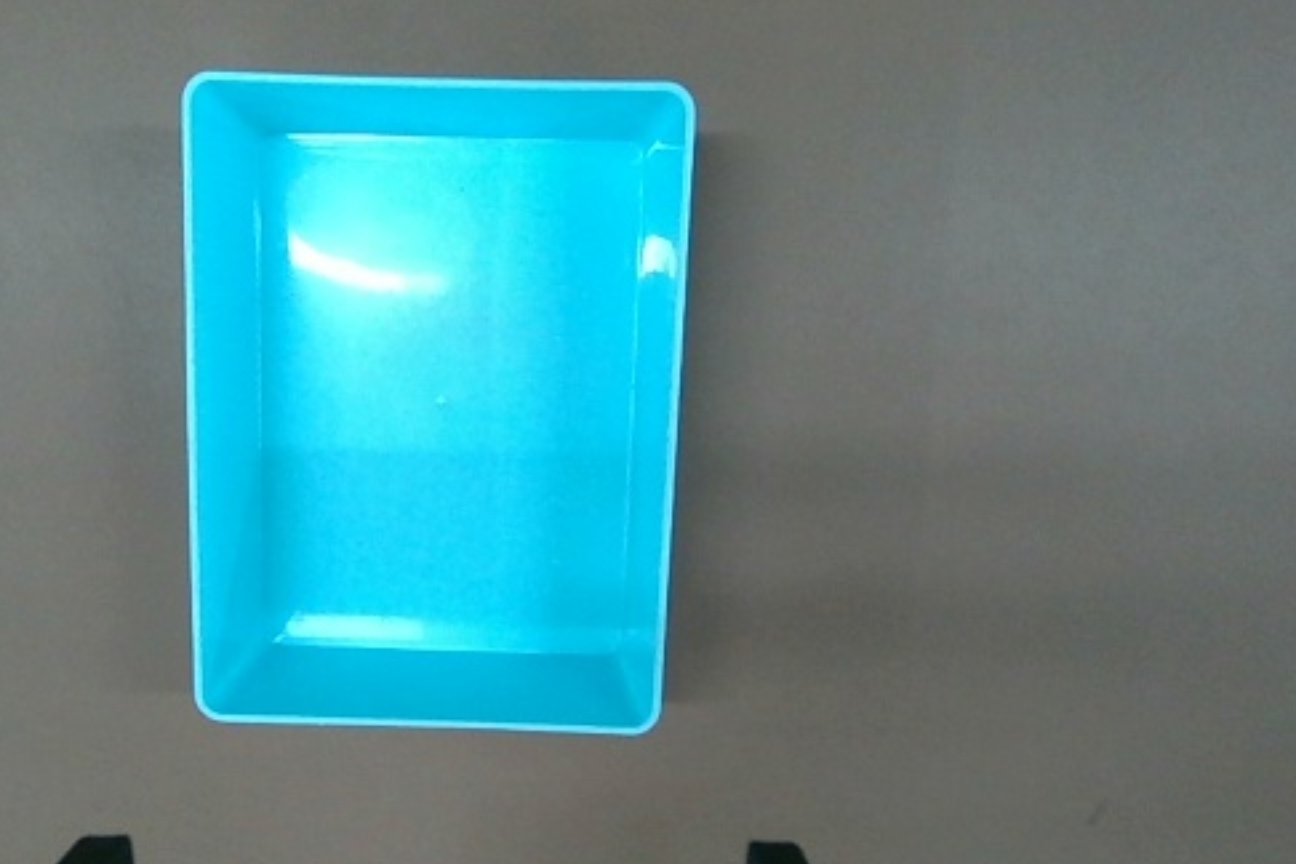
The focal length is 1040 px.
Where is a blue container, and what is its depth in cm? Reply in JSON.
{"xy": [438, 265], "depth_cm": 59.5}
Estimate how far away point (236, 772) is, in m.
0.648
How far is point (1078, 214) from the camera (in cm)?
58.7
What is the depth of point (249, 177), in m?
0.573
